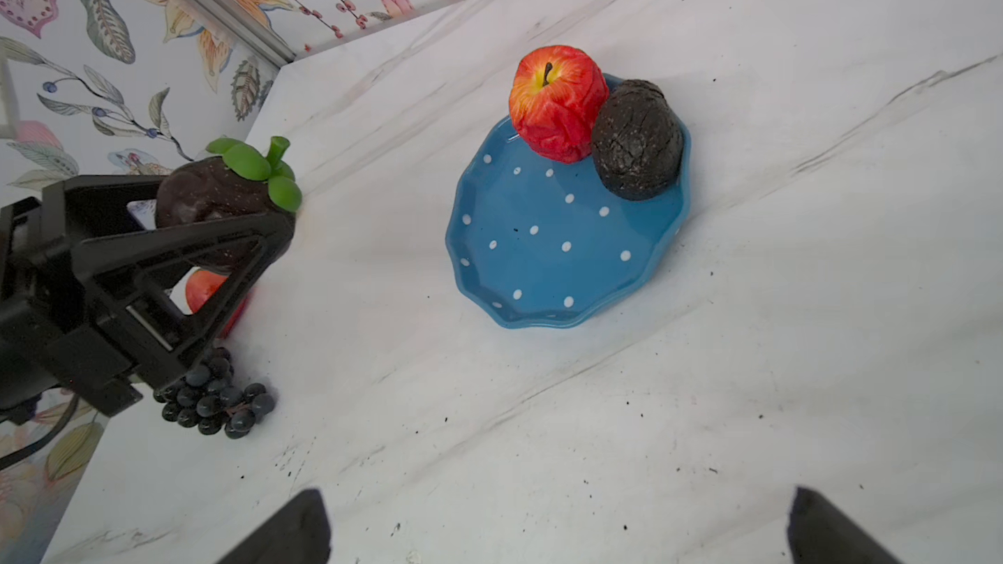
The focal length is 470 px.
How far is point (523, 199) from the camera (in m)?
0.370
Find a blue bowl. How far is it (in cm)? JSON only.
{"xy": [551, 246], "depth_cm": 34.2}
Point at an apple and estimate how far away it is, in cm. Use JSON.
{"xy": [560, 91], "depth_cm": 30.9}
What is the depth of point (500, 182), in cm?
38.8
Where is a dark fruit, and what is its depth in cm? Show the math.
Position in the image: (635, 135)
Edges: (637, 79), (637, 199)
Apparent size = 199 - 79 = 120 px
True size ≈ 7.1 cm
Depth = focal length · true size / apparent size = 470 · 7.1 / 120 = 27.8 cm
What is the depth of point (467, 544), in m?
0.294
